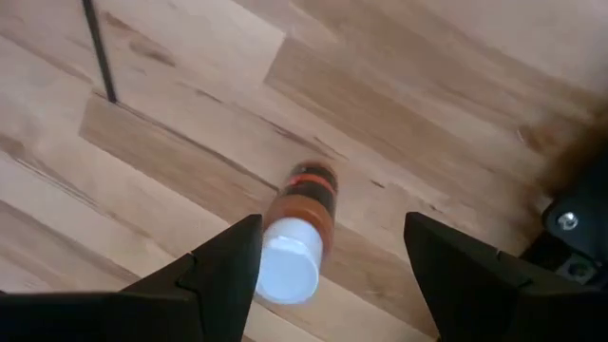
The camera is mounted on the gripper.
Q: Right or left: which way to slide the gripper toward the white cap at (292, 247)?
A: left
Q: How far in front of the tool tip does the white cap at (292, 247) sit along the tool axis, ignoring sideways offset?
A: around 0.006 meters
